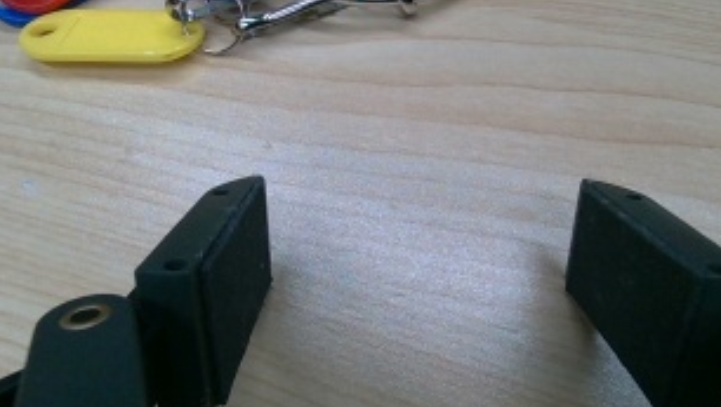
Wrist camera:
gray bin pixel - Not in frame
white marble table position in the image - No white marble table visible
